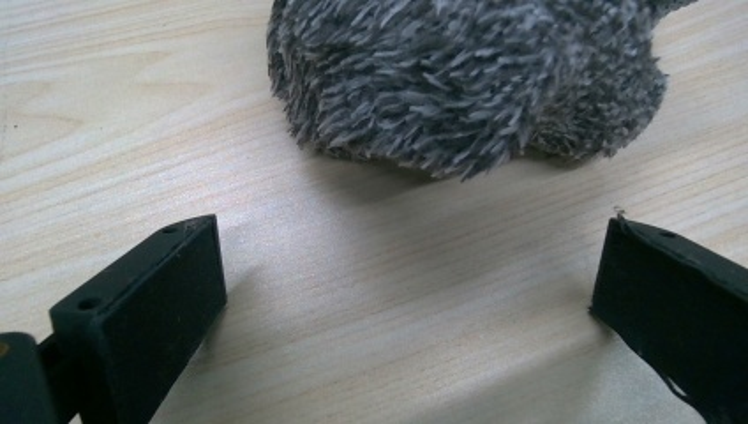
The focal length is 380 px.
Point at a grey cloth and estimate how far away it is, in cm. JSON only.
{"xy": [433, 83], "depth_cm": 6.4}
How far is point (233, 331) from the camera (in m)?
0.09
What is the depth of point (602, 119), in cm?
9.1
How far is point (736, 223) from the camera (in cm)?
10.5
